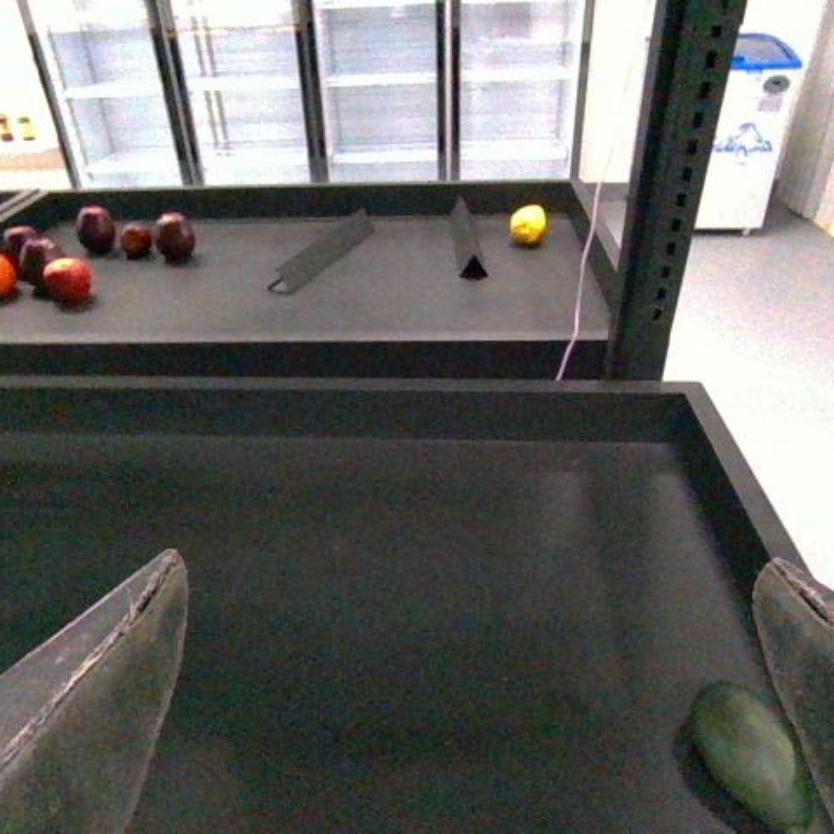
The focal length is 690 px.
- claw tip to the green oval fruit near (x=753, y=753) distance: 447 mm
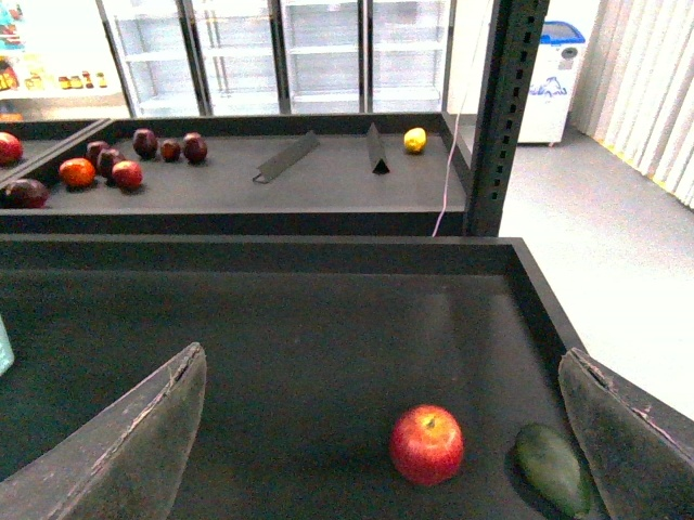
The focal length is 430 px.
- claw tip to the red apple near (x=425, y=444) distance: 405 mm
